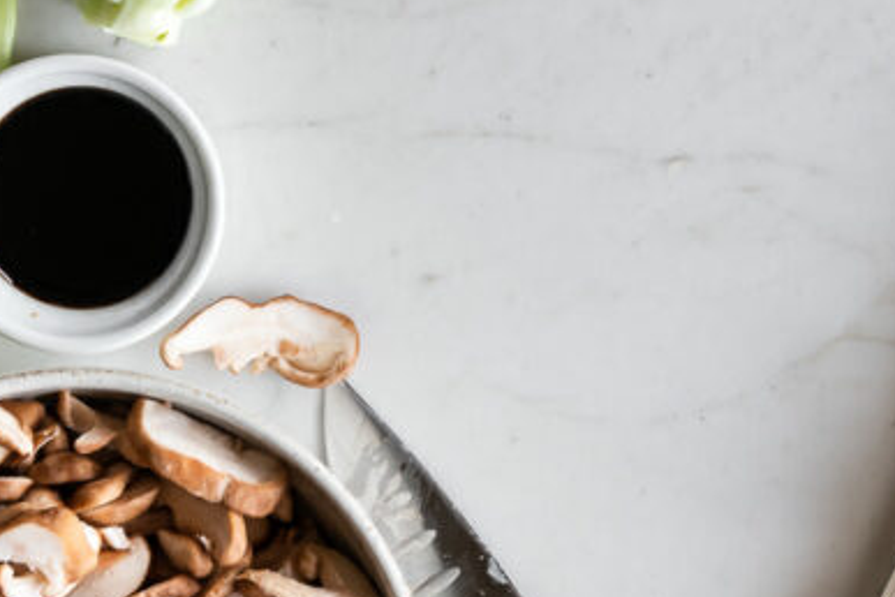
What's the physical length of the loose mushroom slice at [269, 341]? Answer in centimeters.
4.2 cm.

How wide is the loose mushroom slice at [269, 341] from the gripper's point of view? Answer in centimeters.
1.7 cm.

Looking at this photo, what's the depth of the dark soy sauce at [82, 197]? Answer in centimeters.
68.1 cm.

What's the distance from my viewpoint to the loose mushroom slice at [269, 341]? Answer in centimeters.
69.3 cm.

